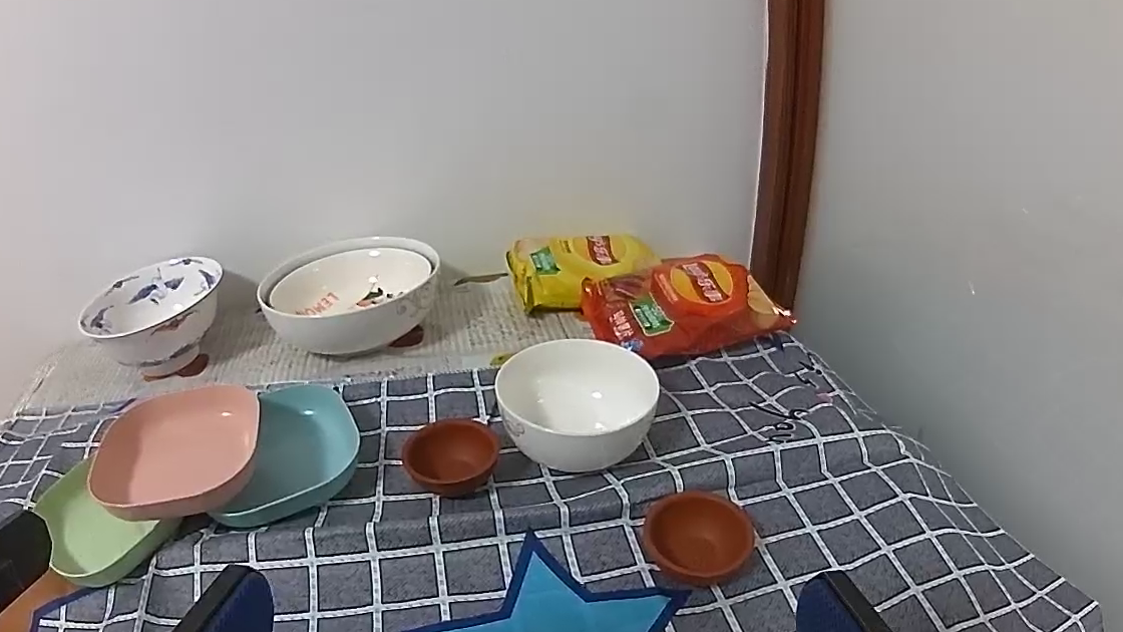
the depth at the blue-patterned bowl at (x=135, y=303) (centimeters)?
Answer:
roughly 63.6 centimeters
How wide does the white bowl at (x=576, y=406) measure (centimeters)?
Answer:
roughly 12.0 centimeters
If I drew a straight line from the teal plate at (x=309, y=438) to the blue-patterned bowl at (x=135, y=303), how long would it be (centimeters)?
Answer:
roughly 35.7 centimeters
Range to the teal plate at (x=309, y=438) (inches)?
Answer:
roughly 19.8 inches
